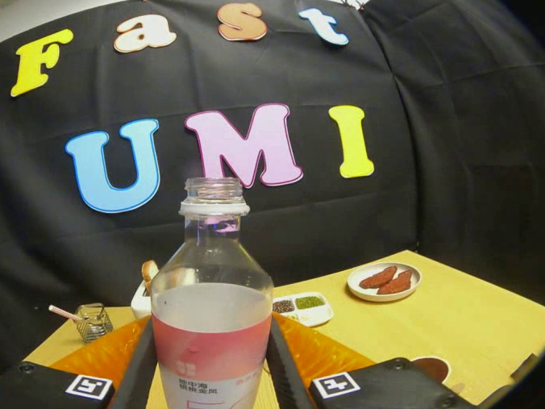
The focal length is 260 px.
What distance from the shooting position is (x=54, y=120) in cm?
58.2

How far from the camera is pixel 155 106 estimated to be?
697 millimetres

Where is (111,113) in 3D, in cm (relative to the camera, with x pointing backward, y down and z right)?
(-65.0, -32.7, -47.2)

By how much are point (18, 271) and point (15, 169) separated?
15.60 inches

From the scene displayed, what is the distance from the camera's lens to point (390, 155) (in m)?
1.026

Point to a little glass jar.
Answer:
(93, 321)

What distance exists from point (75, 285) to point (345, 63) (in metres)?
1.399

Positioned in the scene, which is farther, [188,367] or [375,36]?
[375,36]

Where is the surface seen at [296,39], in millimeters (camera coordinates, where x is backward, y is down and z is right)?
(-874, -762, 140)

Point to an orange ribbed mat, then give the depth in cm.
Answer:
[97,359], 7.3 cm

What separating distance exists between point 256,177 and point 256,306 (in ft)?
2.349

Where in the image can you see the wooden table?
[468, 319]

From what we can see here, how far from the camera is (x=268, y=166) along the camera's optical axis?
0.821 meters

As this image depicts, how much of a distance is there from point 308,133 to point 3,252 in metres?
1.157

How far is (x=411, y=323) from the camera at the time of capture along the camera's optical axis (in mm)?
448

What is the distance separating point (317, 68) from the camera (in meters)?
0.900

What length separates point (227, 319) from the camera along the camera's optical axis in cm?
10.0

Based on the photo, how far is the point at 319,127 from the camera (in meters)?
0.893

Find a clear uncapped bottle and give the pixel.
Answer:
(211, 310)

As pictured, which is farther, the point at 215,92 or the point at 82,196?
the point at 215,92

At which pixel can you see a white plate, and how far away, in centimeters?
(384,281), 63.7 centimeters

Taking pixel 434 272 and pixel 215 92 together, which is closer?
pixel 434 272
